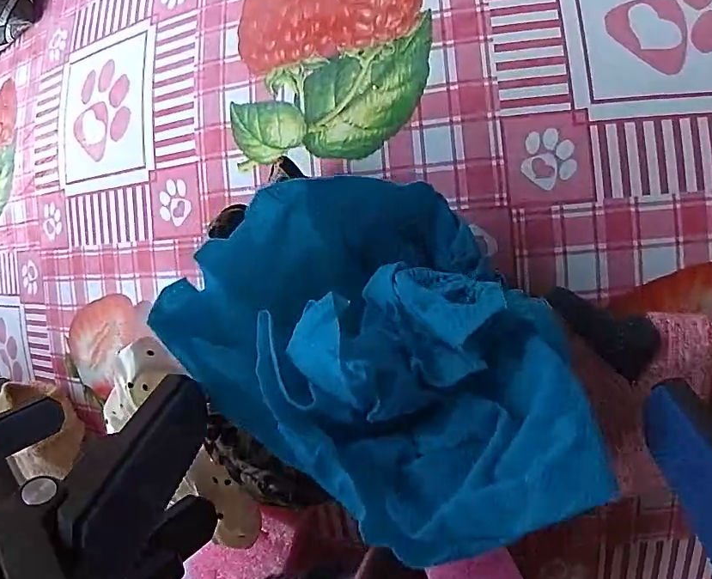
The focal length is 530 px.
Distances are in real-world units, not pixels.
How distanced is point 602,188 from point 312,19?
0.122 metres

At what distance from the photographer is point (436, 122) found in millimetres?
168

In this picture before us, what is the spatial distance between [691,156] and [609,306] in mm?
56

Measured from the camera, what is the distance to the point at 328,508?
20.0 cm

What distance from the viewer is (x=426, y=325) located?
0.100 meters

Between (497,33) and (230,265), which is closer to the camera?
(230,265)

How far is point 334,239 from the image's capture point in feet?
0.389

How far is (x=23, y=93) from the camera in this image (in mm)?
252

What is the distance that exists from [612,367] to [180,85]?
0.194 m

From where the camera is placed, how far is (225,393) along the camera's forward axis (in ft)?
0.378

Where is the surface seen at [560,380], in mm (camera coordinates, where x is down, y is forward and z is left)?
(18, 96, -39)

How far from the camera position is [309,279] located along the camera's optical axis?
118mm

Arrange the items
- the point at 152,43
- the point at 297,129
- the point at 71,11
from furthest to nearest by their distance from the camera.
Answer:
the point at 71,11, the point at 152,43, the point at 297,129

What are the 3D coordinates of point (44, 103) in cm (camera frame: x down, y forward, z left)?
(-9.5, 24.3, 17.6)

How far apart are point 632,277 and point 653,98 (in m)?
0.058

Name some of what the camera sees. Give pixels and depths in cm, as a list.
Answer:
- blue cloth (418, 379): 9.8 cm

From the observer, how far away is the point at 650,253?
0.486 feet

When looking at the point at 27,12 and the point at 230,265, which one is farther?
the point at 27,12
